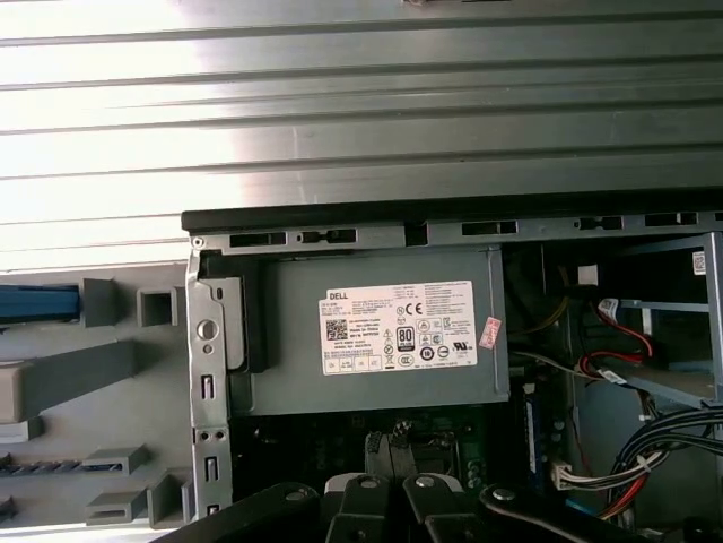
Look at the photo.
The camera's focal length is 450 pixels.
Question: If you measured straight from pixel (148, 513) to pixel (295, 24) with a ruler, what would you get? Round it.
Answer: 41 cm

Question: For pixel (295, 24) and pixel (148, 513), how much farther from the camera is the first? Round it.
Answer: 6 cm

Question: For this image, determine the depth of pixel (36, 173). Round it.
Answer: 38 cm

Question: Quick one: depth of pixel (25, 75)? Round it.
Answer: 38 cm

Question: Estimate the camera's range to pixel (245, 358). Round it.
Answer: 21 cm

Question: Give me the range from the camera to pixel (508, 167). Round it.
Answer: 38 cm

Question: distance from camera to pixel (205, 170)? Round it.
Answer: 38 cm

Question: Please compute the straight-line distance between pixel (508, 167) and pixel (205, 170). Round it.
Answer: 26 cm

